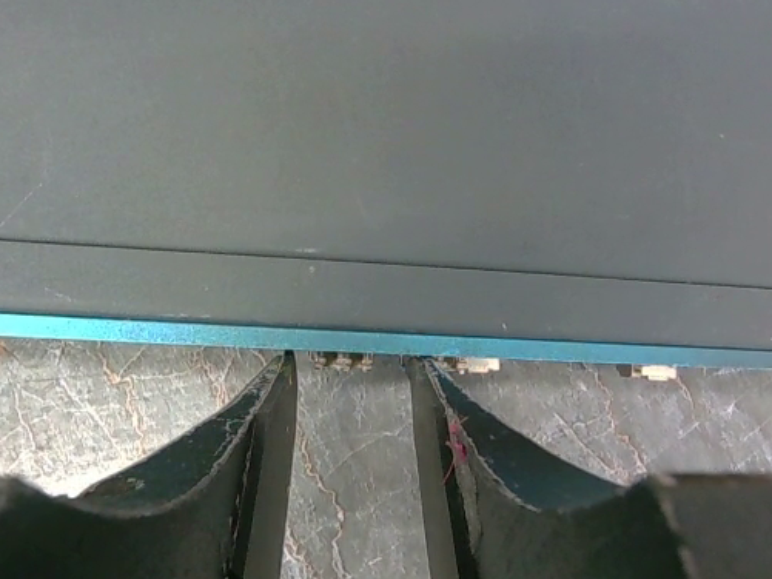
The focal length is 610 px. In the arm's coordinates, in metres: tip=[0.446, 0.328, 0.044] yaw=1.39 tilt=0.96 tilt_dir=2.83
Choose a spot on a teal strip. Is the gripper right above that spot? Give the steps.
Teal strip: at (550, 351)
Spot straight below the gripper: (353, 375)
Gap right in the picture ≈ 0.045 m
Gap up in the picture ≈ 0.005 m
Picture right, in the arm's axes = (cos(yaw), sin(yaw)) = (cos(1.39), sin(1.39)) = (0.180, 0.984)
Picture up, in the arm's axes = (-sin(yaw), cos(yaw)) = (-0.984, 0.180)
Move = gap right × picture right + gap up × picture up = 0.045 × (0.180, 0.984) + 0.005 × (-0.984, 0.180) = (0.003, 0.045) m
Goal = tip + move = (0.446, 0.328) + (0.003, 0.045) = (0.449, 0.373) m
Length of the move = √(0.003² + 0.045²) = 0.045 m
Lined up (within 0.02 m)? 0.045 ≥ 0.02, so no
